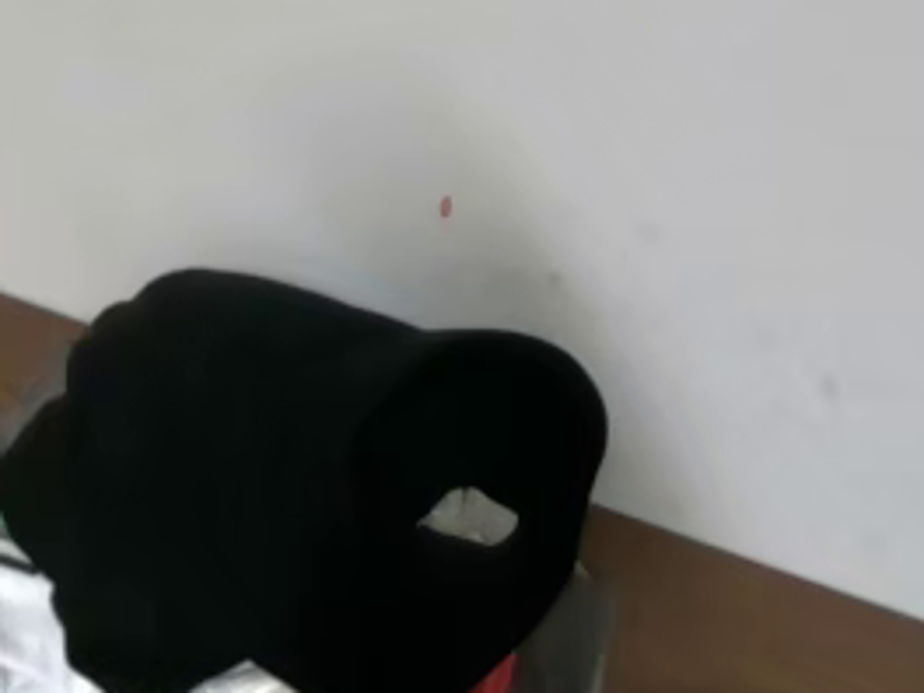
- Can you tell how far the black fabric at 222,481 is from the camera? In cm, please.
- 44.3 centimeters
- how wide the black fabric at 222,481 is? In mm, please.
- 223 millimeters
